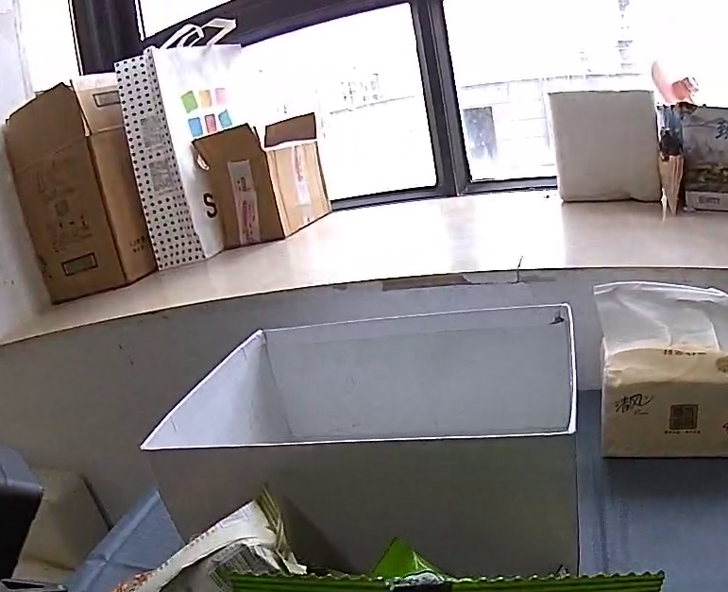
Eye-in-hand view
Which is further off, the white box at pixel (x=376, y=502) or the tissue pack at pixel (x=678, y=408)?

The tissue pack

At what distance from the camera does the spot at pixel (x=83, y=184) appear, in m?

0.932 m

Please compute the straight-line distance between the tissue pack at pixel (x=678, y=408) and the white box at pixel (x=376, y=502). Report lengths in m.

0.253 m

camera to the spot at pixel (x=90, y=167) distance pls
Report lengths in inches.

36.0 in

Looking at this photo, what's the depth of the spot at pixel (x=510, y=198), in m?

0.983 m

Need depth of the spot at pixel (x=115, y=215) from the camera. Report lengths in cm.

95.0 cm

